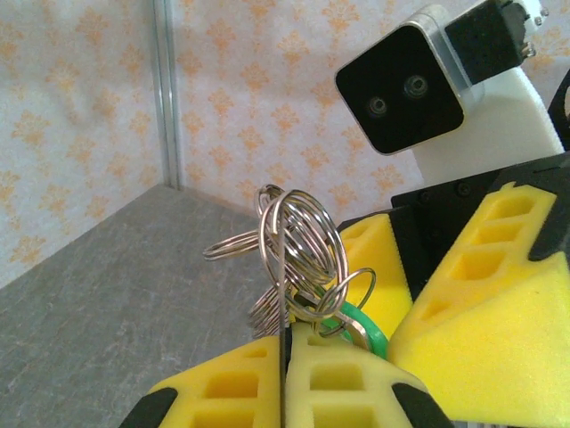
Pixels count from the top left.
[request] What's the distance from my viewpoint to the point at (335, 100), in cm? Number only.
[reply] 61.4
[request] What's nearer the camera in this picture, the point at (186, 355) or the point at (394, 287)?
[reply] point at (394, 287)
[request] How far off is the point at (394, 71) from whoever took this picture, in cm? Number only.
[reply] 12.5
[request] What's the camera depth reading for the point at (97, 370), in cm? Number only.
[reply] 46.2
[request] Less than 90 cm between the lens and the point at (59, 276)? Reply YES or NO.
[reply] YES
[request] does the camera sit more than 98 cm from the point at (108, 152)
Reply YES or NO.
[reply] NO
